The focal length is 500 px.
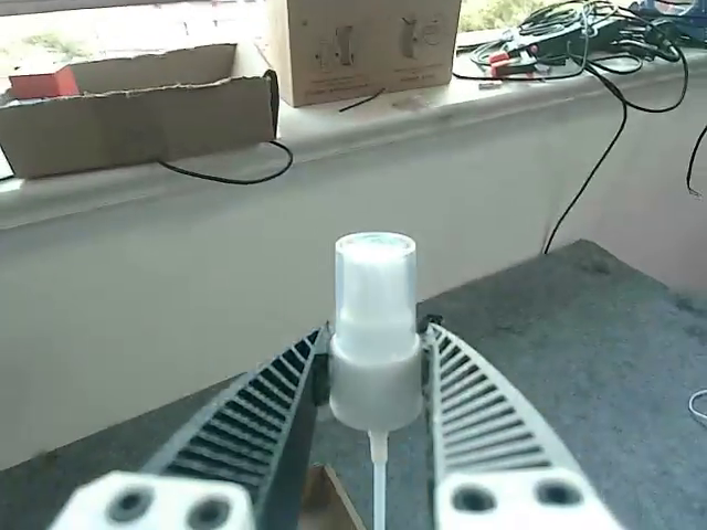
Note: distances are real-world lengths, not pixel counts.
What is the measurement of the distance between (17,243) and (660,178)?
873mm

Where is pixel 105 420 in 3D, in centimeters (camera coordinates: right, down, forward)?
(-24.2, 15.3, 49.0)

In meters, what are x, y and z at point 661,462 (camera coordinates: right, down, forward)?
(0.283, 0.183, 0.458)

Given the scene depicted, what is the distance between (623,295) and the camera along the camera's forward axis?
2.216ft

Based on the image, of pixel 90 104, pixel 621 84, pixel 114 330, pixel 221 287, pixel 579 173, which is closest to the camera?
pixel 90 104

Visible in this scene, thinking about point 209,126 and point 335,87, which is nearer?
point 209,126

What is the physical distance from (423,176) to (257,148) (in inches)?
8.55

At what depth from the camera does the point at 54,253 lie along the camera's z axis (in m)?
0.402

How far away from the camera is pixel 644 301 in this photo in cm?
66.3

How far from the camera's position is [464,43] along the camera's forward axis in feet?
2.264

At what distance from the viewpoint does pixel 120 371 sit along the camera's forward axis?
0.476 meters

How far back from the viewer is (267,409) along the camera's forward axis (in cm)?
10.2

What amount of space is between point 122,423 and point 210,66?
357 millimetres

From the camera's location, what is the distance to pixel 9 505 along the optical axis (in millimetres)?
429

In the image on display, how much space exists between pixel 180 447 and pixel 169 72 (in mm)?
422

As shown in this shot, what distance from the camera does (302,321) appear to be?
0.562 m

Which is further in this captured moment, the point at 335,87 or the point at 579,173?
the point at 579,173

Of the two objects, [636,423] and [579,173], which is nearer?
[636,423]

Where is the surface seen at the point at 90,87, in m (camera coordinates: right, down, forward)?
(-0.218, -0.146, 0.415)

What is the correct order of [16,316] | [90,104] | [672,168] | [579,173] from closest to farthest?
1. [90,104]
2. [16,316]
3. [579,173]
4. [672,168]

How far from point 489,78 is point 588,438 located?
0.404m

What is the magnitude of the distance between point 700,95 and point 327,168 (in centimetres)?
63.7

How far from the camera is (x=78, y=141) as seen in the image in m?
0.351
